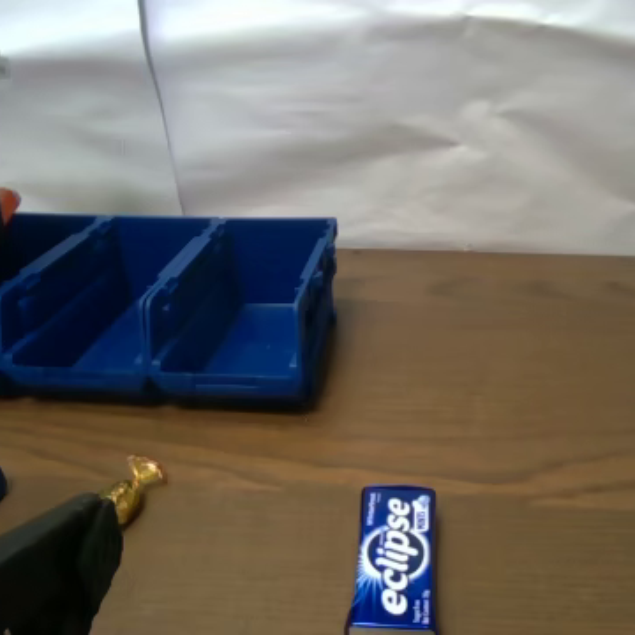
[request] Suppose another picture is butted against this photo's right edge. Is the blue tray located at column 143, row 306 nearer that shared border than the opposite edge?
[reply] no
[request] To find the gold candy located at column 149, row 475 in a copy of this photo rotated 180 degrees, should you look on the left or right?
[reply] right
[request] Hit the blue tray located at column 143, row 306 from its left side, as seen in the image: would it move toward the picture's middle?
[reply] yes
